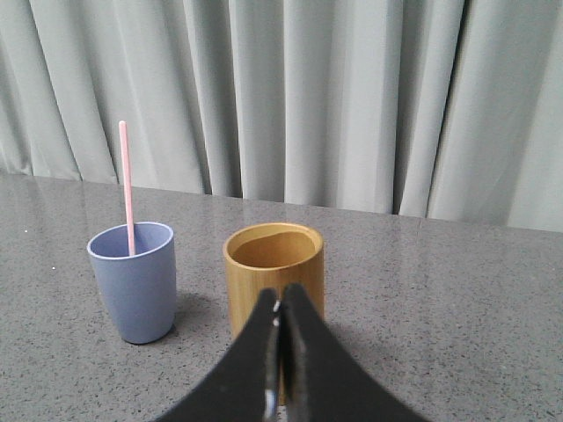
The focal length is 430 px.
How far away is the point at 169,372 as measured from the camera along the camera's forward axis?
396 mm

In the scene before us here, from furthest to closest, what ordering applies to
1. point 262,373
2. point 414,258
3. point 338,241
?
point 338,241
point 414,258
point 262,373

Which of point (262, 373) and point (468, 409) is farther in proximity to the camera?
point (468, 409)

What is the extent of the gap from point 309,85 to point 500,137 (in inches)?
11.58

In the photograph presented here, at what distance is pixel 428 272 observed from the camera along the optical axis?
53.8 centimetres

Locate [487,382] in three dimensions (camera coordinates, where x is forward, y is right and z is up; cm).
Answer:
(37.3, 17.8, -15.5)

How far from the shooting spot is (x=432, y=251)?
58.6cm

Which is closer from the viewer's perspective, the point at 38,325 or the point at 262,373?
the point at 262,373

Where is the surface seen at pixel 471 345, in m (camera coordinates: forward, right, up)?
(0.415, 0.182, -0.138)

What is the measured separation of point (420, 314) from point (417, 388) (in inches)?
4.12

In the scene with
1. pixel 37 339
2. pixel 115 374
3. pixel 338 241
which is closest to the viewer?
pixel 115 374

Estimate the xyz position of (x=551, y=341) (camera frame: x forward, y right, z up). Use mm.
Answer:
(417, 260, -134)

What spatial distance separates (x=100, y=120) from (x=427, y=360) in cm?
73.3

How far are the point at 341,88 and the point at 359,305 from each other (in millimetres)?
364

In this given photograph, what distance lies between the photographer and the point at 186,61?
2.495 ft

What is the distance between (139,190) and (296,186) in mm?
323

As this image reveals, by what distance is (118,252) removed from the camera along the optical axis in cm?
44.5

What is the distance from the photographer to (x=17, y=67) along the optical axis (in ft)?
2.780

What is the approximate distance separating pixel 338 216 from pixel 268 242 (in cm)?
33.8

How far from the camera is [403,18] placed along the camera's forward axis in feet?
2.053

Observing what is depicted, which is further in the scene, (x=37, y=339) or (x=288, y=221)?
(x=288, y=221)

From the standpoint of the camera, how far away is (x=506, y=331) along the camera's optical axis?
431mm

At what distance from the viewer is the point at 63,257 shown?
0.612 m
